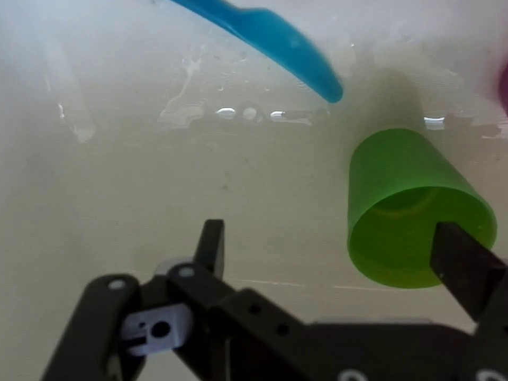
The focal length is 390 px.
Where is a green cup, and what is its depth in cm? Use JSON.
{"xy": [404, 217], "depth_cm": 26.5}
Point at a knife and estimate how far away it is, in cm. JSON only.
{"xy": [282, 48], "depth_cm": 23.4}
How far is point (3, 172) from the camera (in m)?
0.251
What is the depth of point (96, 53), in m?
0.250
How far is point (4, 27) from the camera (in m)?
0.238
